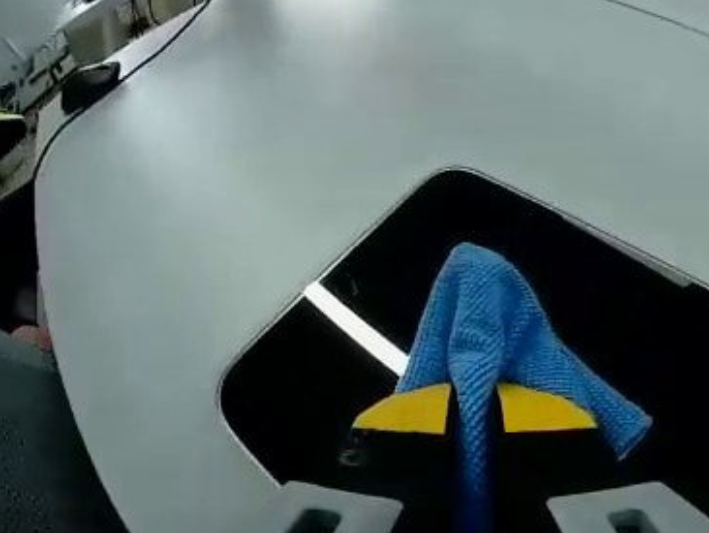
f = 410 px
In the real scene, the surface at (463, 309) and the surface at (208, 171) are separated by 19.0 centimetres, point to point.
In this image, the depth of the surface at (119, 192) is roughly 26.2 centimetres.
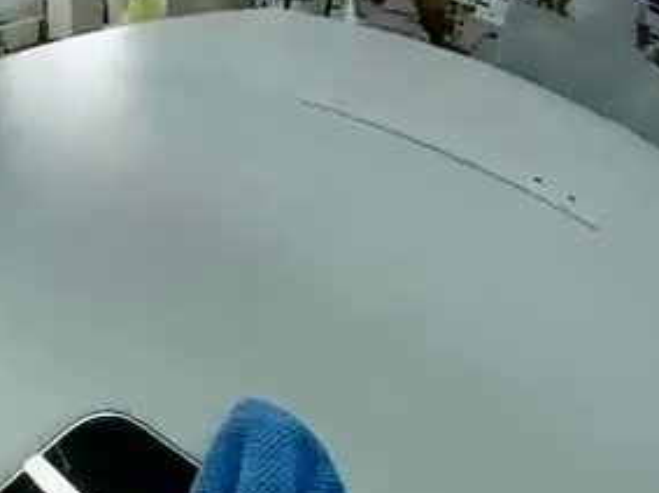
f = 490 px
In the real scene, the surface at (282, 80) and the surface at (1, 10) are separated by 479.0 centimetres, point to point.
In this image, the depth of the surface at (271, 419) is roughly 13.2 centimetres.
